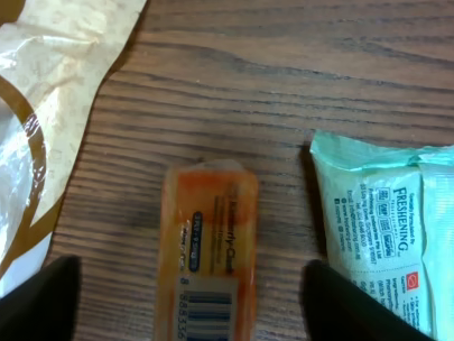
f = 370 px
move to the orange packet near (x=204, y=315) in tool frame:
Right 0.003 m, down 0.005 m and back 0.008 m.
